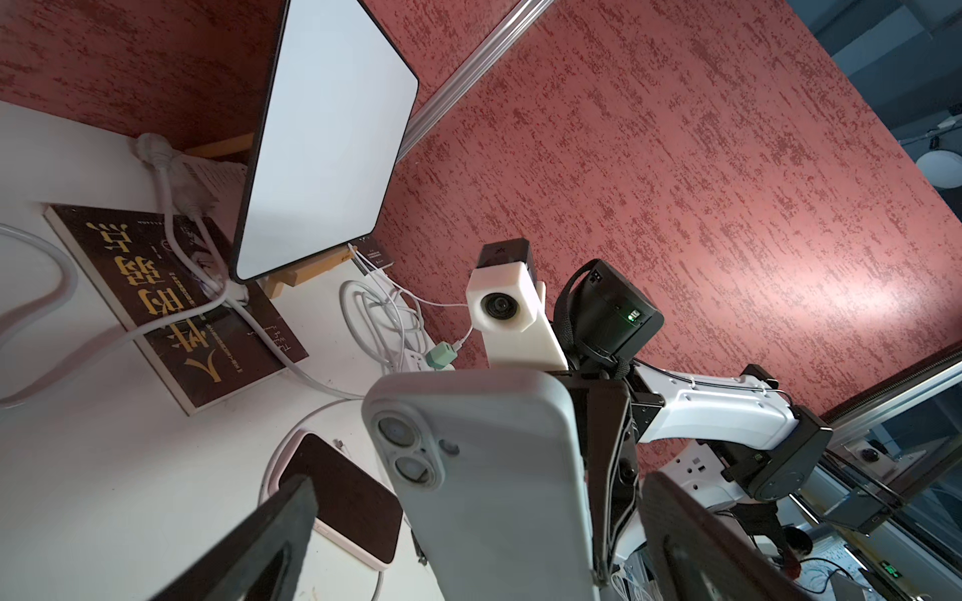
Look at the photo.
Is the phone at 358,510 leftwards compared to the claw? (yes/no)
Yes
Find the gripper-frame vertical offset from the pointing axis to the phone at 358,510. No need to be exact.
Down 262 mm
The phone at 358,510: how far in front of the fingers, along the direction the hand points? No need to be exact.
Approx. 163 mm
